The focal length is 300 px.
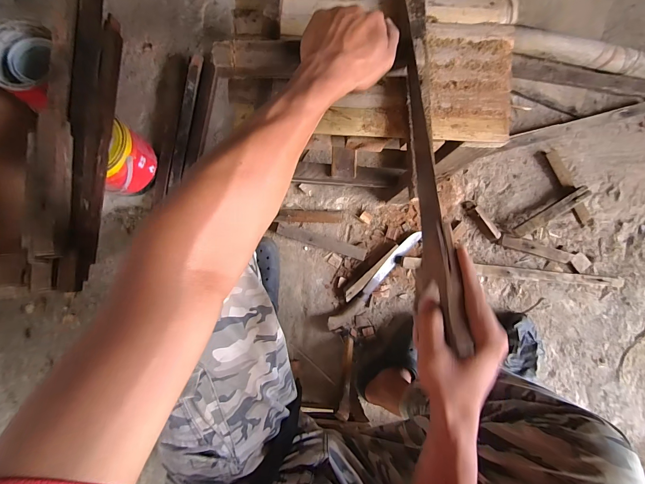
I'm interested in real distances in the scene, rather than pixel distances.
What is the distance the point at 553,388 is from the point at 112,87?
4.246ft

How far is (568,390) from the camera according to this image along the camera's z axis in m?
0.818

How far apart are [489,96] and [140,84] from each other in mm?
825

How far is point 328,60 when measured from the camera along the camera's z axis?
29.6 cm

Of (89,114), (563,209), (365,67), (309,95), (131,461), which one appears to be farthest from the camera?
(563,209)

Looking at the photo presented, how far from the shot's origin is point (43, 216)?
0.490 metres

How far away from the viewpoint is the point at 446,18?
411 mm

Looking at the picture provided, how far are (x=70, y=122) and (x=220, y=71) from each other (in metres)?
0.404

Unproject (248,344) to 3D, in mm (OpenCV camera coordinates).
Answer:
(-90, 125, 363)

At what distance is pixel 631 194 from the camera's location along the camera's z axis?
32.84 inches

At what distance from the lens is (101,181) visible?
573mm

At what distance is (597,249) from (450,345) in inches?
35.90

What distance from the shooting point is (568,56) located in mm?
801

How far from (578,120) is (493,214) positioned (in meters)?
0.359

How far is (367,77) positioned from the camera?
329 mm

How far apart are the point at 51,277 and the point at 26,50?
0.515 metres

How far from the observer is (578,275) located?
82.7 centimetres

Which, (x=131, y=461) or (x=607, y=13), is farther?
(x=607, y=13)

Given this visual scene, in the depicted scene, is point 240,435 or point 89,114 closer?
point 240,435

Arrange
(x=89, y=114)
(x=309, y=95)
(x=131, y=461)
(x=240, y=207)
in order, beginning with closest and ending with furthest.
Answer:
(x=131, y=461), (x=240, y=207), (x=309, y=95), (x=89, y=114)

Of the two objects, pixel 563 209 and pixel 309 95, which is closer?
pixel 309 95

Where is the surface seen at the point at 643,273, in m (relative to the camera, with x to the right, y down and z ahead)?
(0.927, 0.090, 0.859)

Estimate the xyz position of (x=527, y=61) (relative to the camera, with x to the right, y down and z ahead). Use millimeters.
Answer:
(562, -495, 817)
